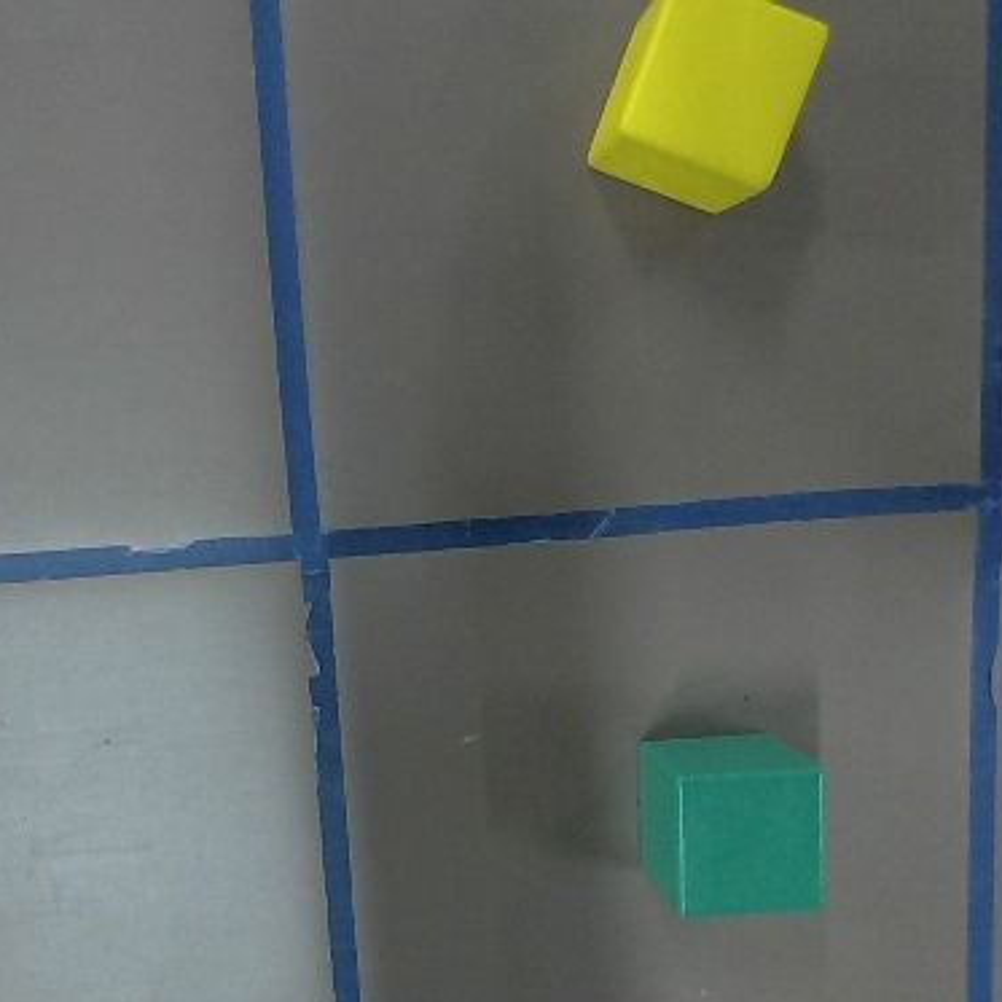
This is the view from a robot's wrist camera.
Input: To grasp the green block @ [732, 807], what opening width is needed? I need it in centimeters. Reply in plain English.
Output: I'd say 6.2cm.
